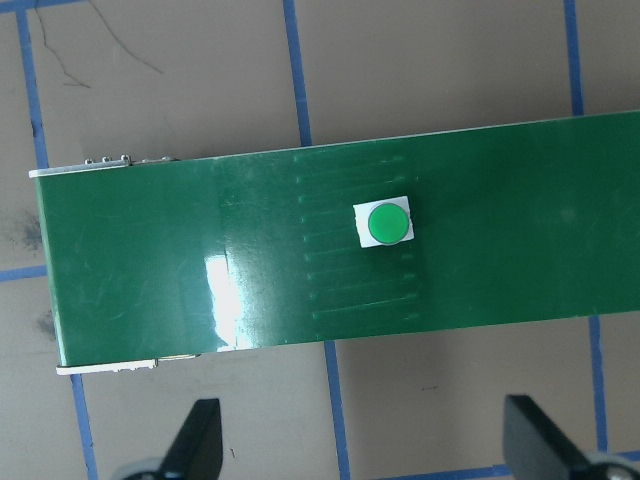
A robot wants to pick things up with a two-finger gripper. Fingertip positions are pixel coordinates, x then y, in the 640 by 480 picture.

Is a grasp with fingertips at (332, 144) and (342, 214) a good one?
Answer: No

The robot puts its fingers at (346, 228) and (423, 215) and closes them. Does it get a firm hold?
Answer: Yes

